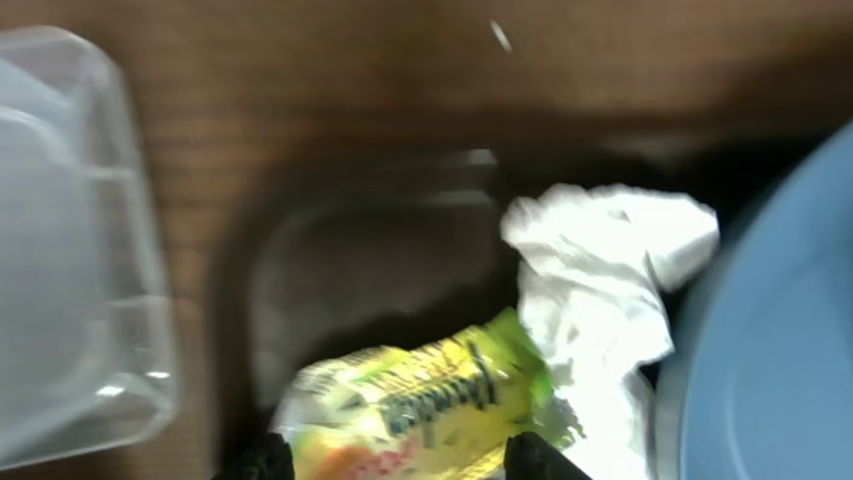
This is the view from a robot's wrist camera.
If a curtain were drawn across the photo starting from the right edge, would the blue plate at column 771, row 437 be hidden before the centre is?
yes
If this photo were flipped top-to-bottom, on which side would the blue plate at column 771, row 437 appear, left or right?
right
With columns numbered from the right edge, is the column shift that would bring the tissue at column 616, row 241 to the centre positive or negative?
positive
